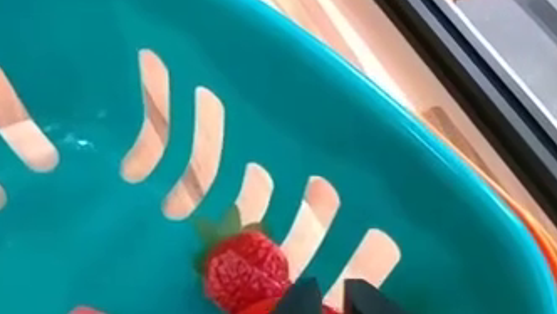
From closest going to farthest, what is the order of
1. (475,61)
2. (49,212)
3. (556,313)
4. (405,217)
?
1. (556,313)
2. (405,217)
3. (49,212)
4. (475,61)

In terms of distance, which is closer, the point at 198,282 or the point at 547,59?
the point at 198,282

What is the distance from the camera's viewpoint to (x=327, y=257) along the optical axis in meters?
0.198

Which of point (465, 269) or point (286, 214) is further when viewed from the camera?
point (286, 214)

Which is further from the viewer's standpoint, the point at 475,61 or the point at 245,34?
the point at 475,61

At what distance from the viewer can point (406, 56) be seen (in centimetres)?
29.1

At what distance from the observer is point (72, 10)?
0.198 metres

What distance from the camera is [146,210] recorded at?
23.0cm

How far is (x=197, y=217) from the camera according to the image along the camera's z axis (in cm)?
22.8

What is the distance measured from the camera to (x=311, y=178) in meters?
0.187

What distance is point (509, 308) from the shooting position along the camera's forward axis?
5.21 inches

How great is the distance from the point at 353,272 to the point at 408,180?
5.3 centimetres

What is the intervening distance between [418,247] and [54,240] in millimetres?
147

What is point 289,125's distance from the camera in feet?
0.580

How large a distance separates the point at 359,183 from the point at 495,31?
5.097ft

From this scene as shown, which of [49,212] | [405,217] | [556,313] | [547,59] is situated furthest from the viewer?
[547,59]

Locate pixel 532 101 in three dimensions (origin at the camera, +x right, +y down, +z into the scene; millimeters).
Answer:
(125, -27, 267)

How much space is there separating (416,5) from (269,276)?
0.583ft

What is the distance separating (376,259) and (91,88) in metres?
0.131

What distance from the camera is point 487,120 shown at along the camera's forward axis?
0.269 m

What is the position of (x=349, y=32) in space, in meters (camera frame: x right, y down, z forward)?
(0.038, -0.065, 0.296)

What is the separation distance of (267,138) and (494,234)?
3.30 inches

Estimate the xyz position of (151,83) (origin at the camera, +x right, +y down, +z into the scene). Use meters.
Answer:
(-0.048, -0.028, 0.213)
